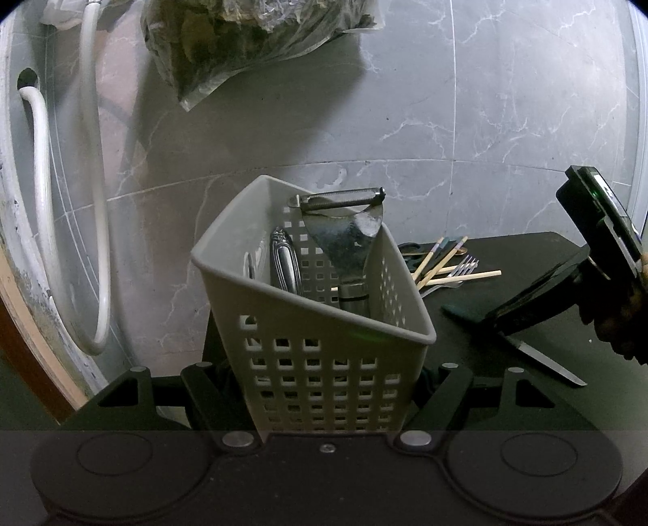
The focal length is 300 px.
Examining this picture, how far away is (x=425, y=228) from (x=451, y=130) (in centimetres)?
16.6

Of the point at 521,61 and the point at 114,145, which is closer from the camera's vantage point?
the point at 114,145

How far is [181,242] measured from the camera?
40.3 cm

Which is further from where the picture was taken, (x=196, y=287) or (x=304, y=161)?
(x=196, y=287)

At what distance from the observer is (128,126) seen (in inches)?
11.84

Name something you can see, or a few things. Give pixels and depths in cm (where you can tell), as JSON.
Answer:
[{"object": "utensil basket", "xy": [308, 320]}, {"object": "green-handled knife", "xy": [544, 360], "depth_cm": 24.7}]

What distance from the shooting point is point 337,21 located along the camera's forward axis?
0.721ft

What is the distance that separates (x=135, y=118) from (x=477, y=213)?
0.56 m

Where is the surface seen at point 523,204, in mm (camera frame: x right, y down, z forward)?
(381, -140, 488)

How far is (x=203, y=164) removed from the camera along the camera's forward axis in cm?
35.6

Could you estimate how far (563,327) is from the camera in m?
0.29

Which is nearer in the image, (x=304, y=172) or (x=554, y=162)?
(x=304, y=172)

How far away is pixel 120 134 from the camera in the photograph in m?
0.30

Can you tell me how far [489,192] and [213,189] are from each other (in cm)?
44.8

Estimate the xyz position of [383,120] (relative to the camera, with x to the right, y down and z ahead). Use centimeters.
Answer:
(7.8, -21.5, 37.3)

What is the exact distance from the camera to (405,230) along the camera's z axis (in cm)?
46.7

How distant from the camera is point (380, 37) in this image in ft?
1.02

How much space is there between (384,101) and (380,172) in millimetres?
105
